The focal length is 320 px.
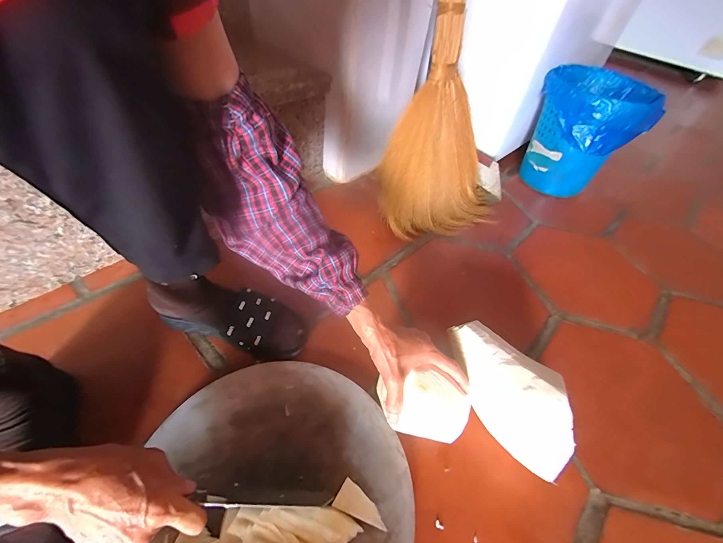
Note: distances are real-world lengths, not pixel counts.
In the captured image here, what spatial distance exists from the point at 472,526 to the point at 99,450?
0.38m

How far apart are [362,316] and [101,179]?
0.26m

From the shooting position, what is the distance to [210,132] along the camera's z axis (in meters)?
0.27

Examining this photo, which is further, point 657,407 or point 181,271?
point 657,407

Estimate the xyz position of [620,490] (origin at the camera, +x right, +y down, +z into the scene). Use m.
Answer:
(0.318, 0.269, 0.393)

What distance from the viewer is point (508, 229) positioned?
0.72 m

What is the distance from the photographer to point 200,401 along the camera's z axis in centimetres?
41.0

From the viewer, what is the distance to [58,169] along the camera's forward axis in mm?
191

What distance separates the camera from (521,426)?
1.228 feet

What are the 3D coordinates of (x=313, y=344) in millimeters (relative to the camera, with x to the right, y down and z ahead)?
(-73, 111, 489)

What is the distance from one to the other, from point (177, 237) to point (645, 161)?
52.65 inches

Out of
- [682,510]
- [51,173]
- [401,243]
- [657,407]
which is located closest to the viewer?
[51,173]

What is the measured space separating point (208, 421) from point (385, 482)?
0.23 m

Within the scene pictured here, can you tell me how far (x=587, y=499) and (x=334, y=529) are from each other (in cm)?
30.0

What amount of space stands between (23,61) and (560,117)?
32.90 inches

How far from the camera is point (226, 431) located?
0.39 meters

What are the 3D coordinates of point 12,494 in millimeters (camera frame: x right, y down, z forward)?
(-242, 154, 221)

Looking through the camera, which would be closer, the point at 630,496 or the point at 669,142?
the point at 630,496

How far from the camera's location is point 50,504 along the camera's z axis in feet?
0.76

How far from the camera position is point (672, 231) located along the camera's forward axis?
2.505ft

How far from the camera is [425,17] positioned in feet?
2.15

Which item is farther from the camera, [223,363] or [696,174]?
[696,174]

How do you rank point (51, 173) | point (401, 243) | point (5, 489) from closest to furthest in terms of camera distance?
point (51, 173) < point (5, 489) < point (401, 243)
